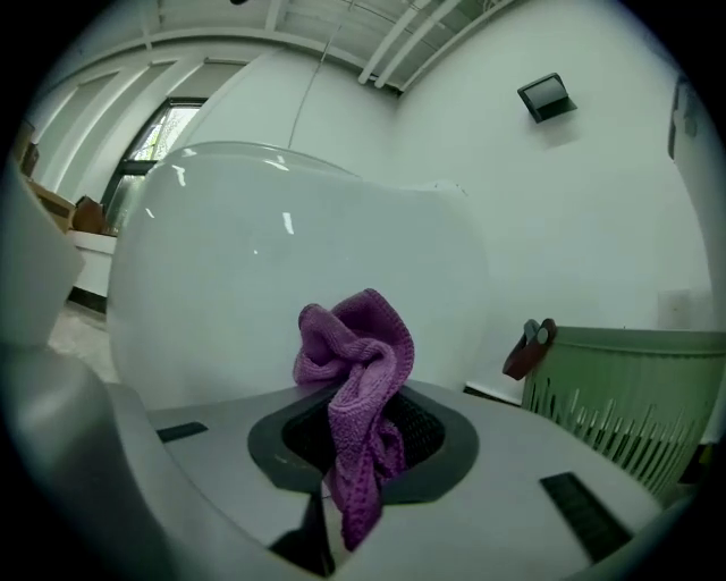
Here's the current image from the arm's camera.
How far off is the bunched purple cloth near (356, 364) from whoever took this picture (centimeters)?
~9 cm
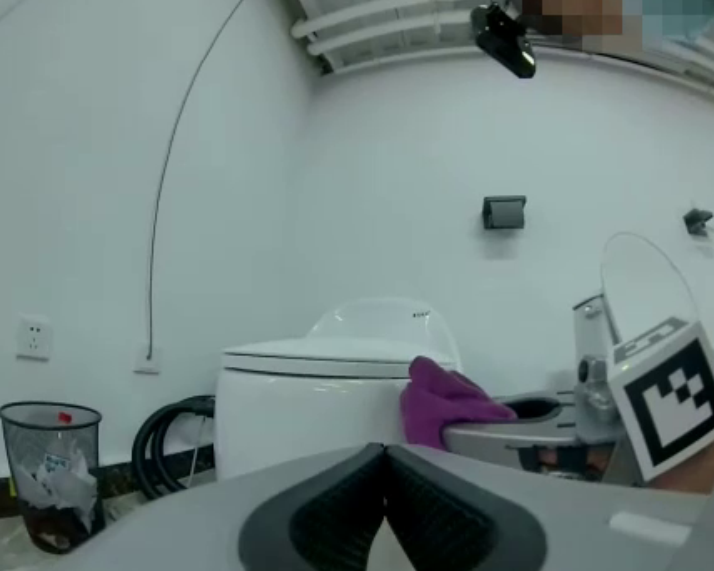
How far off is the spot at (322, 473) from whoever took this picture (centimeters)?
~8 cm
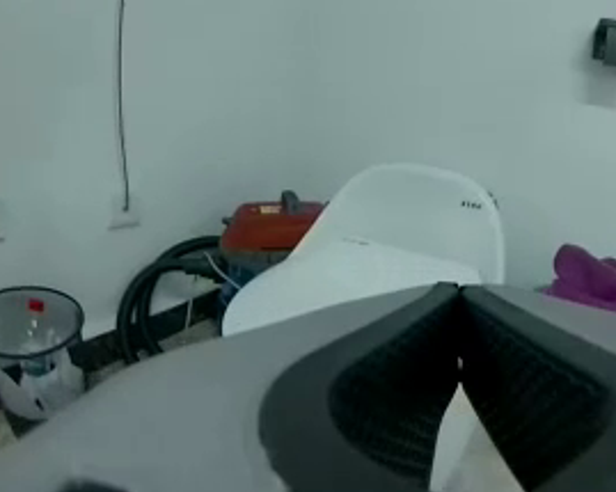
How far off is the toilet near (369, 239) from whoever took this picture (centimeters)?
~76 cm
